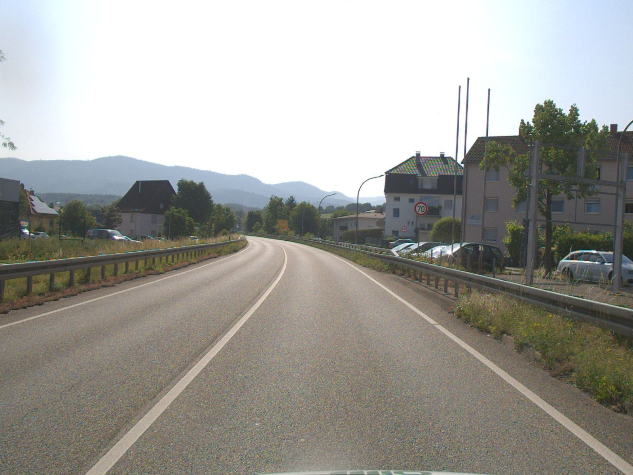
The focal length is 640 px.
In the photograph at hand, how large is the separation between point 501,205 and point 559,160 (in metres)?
29.9

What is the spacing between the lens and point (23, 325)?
11.0 m

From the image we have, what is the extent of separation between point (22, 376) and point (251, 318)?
4.96 metres

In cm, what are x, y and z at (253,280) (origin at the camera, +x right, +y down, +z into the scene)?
(-215, 137, 2186)

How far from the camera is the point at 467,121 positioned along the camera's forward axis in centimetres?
2688

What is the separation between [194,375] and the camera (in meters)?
7.01

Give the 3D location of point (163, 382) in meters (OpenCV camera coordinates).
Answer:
(-1.56, 1.41, 6.63)

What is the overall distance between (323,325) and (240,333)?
161cm

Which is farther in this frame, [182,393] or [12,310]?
[12,310]

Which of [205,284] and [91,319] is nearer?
[91,319]

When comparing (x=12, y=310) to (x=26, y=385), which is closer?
(x=26, y=385)

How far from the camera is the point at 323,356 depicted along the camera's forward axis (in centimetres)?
811

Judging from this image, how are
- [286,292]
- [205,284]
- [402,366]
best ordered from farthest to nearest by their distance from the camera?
[205,284], [286,292], [402,366]

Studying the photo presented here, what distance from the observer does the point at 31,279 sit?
49.3 ft

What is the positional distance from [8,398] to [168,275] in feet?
59.2

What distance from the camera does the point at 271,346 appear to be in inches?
351

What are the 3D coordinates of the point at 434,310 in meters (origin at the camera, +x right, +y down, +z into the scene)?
(2.43, 1.45, 13.14)

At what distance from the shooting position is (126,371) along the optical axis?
7336 millimetres

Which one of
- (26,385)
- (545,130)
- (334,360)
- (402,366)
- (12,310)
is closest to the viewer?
(26,385)

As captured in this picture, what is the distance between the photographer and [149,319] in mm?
11730

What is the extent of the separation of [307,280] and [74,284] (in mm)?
7516

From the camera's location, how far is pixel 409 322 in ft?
37.5

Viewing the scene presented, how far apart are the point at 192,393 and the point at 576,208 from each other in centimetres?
5265
